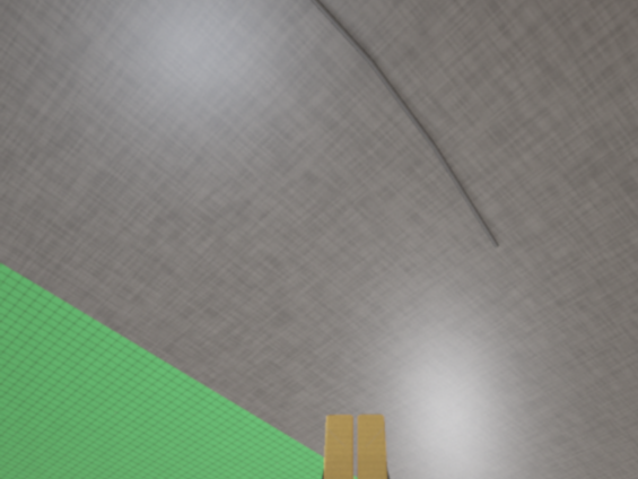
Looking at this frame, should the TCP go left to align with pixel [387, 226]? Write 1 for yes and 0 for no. 0
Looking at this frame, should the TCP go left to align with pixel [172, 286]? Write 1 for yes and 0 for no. 1
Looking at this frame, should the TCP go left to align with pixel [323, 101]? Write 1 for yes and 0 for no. 1
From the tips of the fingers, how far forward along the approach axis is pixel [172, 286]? Looking down the gripper's axis, the fingertips are behind pixel [172, 286] by 21.0 cm.
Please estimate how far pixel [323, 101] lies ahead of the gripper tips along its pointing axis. In the pointing direction, the distance still to close between the jaws and pixel [323, 101] is 20.6 cm.
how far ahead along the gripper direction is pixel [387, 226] For the fingertips to be even with pixel [387, 226], the arm must advance 20.4 cm.
